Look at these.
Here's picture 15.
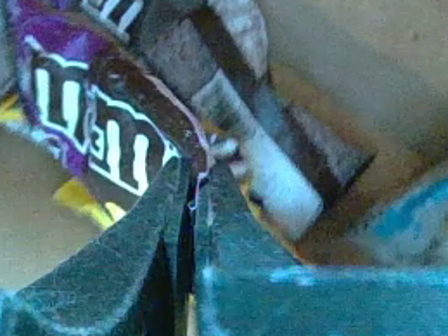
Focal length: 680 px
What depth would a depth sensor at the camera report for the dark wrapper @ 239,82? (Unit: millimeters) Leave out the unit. 286
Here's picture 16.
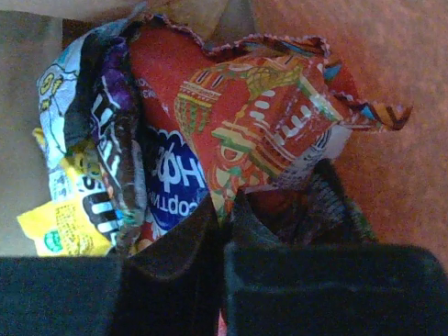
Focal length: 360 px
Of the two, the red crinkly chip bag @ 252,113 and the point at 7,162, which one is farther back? point at 7,162
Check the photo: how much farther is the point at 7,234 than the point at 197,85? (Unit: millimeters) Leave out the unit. 65
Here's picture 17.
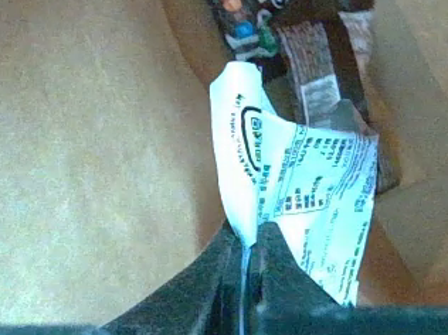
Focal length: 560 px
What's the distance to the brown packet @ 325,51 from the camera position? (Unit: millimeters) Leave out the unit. 282
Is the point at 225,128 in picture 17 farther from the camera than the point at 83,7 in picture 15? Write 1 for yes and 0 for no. 0
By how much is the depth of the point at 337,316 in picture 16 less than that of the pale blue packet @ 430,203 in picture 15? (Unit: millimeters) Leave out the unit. 265
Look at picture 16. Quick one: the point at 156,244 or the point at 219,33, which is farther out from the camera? point at 219,33
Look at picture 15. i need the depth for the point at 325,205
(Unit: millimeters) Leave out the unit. 302
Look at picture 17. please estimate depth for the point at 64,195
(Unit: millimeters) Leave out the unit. 245
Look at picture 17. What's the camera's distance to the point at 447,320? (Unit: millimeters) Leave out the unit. 33
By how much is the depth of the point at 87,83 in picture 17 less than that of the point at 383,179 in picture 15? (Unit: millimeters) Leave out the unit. 63
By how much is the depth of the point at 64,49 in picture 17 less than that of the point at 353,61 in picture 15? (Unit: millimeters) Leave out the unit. 48
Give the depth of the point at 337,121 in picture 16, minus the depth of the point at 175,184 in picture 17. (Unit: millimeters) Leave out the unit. -144
